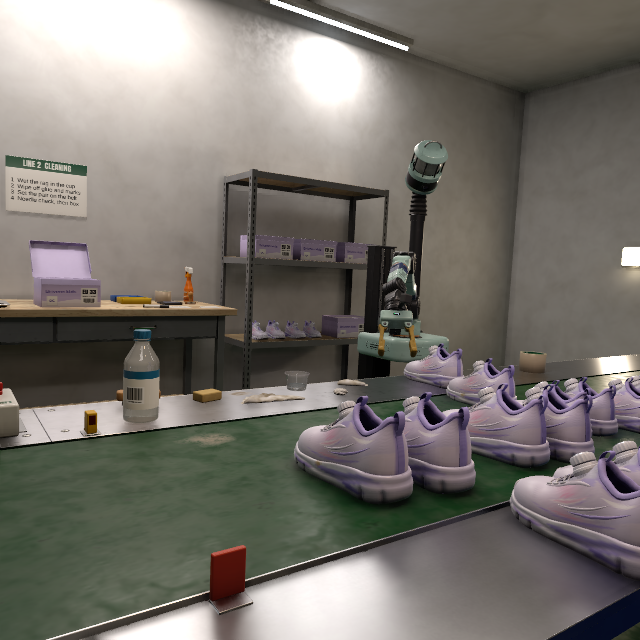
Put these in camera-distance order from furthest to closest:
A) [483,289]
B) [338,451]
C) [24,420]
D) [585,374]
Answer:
[483,289] → [585,374] → [24,420] → [338,451]

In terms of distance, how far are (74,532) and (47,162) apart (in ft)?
9.890

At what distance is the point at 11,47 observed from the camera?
3.020 m

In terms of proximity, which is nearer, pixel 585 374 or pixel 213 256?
pixel 585 374

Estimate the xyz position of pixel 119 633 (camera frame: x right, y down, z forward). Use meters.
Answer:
(-0.176, 0.275, 0.491)

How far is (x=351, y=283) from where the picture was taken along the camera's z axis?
14.441ft

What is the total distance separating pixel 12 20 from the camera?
9.876ft

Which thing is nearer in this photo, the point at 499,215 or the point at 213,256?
the point at 213,256

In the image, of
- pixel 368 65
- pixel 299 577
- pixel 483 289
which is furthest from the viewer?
pixel 483 289

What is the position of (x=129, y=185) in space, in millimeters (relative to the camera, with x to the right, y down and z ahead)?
(-1171, -827, 3435)

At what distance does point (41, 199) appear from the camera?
10.399 ft

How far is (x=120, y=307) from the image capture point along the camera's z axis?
9.639ft

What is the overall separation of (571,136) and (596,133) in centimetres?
23.4

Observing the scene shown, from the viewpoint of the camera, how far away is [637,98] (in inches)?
179.03

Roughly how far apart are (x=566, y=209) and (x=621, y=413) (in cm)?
427.9

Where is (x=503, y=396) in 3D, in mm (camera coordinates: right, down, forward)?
(348, 145, 1059)

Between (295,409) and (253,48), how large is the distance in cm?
325.9

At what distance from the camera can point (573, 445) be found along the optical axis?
1.011 metres

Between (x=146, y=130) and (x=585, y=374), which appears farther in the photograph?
(x=146, y=130)

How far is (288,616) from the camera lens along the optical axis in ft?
1.726

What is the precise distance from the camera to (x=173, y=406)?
1276mm

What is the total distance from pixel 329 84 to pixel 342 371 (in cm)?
219.3

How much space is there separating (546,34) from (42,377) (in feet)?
13.675
